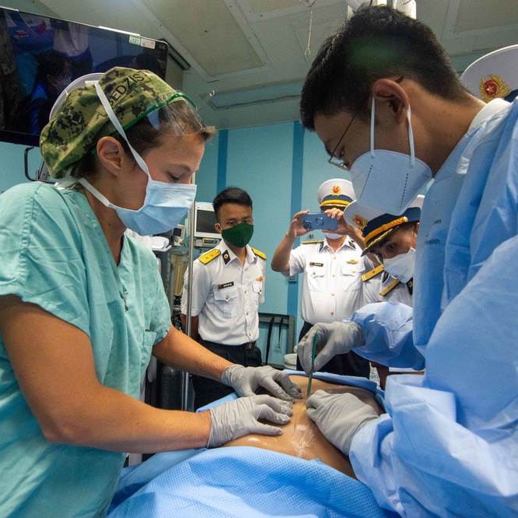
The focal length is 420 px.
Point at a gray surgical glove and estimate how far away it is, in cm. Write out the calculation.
Location: (247, 418)
Endpoints: (210, 428), (290, 407)
Apparent span = √((290 - 210)² + (428 - 407)²) = 83 px
Real span ≈ 14.8 cm
Distance = focal length · real span / apparent span = 420 · 14.8 / 83 = 74.9 cm
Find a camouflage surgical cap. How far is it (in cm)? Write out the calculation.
Location: (94, 118)
Endpoints: (41, 152), (158, 76)
Apparent span = √((158 - 41)² + (152 - 76)²) = 140 px
Real span ≈ 23.8 cm
Distance = focal length · real span / apparent span = 420 · 23.8 / 140 = 71.4 cm
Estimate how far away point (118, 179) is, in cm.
73.1
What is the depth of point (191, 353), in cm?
96.7
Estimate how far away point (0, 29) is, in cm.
106.2
